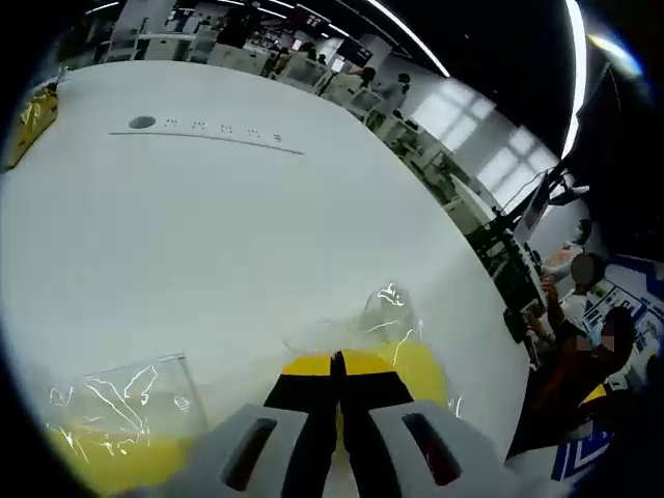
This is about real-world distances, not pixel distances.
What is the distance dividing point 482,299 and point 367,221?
0.294 m

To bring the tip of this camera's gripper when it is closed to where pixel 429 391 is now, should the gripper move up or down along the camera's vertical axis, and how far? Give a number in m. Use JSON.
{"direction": "down", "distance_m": 0.044}

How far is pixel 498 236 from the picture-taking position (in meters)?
0.598

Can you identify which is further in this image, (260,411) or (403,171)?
(403,171)

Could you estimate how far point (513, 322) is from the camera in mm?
366

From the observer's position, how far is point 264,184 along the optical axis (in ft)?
0.730

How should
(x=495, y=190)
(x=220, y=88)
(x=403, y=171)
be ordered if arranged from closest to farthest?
(x=220, y=88) < (x=403, y=171) < (x=495, y=190)

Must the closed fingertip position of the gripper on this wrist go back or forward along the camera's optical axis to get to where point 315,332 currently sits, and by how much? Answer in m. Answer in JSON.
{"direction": "forward", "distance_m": 0.026}

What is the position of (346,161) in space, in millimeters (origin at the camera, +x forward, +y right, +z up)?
(392, 19, 166)

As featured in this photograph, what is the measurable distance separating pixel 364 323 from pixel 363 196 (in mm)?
210

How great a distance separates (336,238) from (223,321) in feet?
0.469

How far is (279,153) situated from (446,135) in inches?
203.07

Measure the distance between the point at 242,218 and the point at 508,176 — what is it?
497.0cm

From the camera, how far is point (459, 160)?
3.952 m

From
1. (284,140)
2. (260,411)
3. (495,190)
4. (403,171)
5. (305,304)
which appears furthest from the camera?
(495,190)

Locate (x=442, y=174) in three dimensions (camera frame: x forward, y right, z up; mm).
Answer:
(4184, 2311, 1616)

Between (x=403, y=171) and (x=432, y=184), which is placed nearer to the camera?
(x=403, y=171)

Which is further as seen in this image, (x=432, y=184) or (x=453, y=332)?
(x=432, y=184)

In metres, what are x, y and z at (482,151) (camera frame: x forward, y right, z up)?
(3.561, 3.118, 2.064)

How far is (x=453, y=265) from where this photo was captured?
0.369 m

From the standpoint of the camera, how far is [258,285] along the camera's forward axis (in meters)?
0.149

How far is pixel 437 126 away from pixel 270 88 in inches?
196.85

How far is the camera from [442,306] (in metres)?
0.260

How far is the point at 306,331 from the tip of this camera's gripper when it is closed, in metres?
0.030

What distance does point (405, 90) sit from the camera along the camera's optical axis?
8.661 feet

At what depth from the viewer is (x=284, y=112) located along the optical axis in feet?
1.368

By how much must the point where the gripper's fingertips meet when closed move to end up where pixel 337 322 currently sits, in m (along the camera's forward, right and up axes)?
(0.041, 0.004, -0.006)
